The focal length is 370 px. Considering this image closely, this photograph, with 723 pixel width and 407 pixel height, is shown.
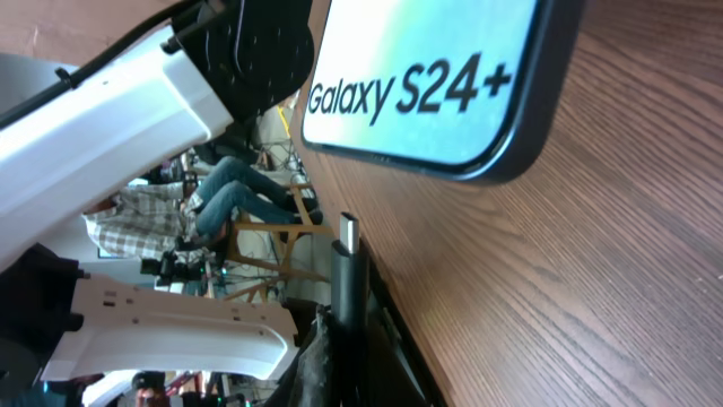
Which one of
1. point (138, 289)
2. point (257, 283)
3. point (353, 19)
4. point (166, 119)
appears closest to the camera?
point (353, 19)

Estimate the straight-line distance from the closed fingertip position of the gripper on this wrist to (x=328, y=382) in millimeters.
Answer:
34

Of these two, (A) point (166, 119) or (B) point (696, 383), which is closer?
(A) point (166, 119)

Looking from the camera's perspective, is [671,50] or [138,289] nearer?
[671,50]

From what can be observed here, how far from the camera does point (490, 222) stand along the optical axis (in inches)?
14.38

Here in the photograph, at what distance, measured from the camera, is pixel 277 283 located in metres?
2.598

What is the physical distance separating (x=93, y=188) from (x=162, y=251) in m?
1.697

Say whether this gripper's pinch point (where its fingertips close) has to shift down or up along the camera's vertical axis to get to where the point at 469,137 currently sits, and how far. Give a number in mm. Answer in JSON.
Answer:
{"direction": "up", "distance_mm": 42}

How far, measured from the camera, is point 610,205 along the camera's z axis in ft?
0.898

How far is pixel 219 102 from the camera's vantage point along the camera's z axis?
20.0 centimetres

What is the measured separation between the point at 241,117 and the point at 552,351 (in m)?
0.306

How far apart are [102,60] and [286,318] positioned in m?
0.273

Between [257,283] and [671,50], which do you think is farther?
[257,283]

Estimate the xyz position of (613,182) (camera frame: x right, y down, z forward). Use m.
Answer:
(0.192, -0.014, 0.273)

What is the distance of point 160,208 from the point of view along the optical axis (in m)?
1.935

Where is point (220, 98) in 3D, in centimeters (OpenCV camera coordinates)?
(-7.5, -5.6, 20.0)

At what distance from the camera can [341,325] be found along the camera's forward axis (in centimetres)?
8.1

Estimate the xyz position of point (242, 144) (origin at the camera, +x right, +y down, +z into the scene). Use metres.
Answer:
(-1.078, -0.535, 3.409)

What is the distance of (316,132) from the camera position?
3.50 inches

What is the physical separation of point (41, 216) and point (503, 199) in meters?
0.350

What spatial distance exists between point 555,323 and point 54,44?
0.794m

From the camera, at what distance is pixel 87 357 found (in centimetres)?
24.9

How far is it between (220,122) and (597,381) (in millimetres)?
325

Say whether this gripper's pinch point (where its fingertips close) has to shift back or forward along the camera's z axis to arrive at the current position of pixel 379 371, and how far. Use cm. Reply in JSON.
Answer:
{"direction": "back", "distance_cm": 2.9}

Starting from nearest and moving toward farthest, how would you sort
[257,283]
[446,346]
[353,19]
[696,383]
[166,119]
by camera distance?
[353,19], [166,119], [696,383], [446,346], [257,283]

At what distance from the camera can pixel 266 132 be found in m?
3.384

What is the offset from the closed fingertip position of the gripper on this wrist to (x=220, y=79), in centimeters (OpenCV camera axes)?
(-7.3, -10.0, 10.0)
